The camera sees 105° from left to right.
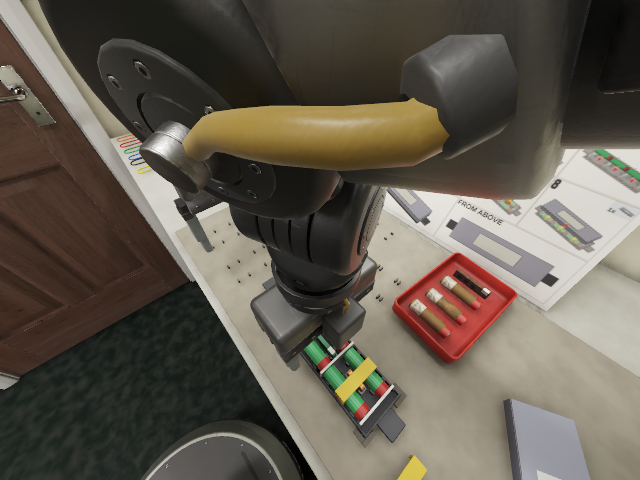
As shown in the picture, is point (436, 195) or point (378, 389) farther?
point (436, 195)

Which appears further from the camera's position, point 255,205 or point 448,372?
point 448,372

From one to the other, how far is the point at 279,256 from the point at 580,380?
0.444 m

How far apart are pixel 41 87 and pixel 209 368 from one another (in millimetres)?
1155

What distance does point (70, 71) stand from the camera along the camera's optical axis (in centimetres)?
72.1

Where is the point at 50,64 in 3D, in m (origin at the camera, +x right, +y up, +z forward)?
(-0.744, 0.485, 0.682)

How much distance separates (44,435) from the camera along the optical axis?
3.230ft

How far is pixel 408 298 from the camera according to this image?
0.410m

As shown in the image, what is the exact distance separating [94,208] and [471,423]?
1.295 meters

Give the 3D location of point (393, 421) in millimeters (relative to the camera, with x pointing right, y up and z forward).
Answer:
(88, -218, 297)

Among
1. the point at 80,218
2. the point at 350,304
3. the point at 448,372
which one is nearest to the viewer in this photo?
the point at 350,304

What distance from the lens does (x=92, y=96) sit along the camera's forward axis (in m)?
0.778

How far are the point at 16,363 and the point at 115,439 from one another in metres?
0.587

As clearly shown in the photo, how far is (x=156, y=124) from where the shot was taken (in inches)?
2.44

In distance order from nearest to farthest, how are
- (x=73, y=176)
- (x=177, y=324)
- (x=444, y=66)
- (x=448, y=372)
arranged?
(x=444, y=66) < (x=448, y=372) < (x=73, y=176) < (x=177, y=324)

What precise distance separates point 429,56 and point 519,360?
1.517 feet

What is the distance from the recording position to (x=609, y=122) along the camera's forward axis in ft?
0.094

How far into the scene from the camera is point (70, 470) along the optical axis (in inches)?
36.00

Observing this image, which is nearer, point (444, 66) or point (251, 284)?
point (444, 66)

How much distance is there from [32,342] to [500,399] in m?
1.684

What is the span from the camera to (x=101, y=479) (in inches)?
35.33

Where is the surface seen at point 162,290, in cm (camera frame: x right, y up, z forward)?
(-87.5, -28.1, 137.3)

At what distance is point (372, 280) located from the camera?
0.236 metres
